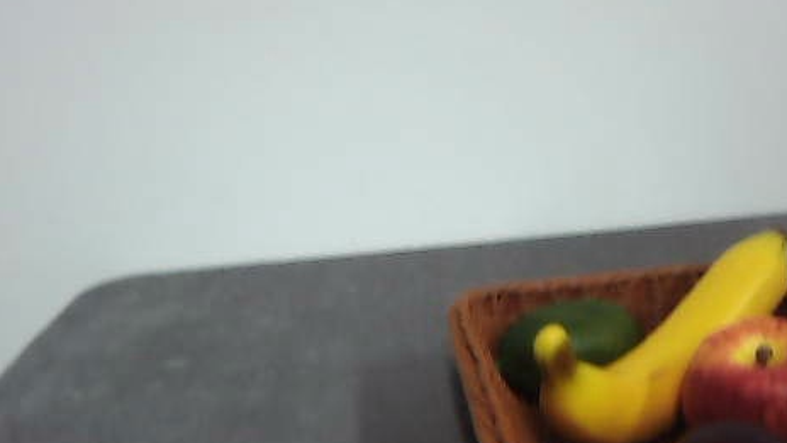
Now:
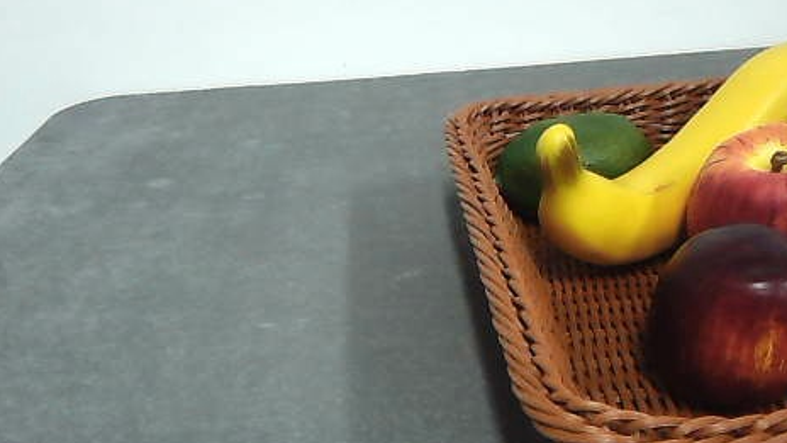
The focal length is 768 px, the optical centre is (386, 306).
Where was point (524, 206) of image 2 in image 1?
[526, 384]
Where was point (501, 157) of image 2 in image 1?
[502, 339]
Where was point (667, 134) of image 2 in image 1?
[657, 318]
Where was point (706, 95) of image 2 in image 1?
[691, 281]
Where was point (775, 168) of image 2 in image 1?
[761, 363]
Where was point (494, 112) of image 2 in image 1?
[494, 298]
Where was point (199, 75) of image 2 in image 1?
[216, 254]
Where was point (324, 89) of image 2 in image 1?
[334, 264]
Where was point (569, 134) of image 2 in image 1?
[562, 336]
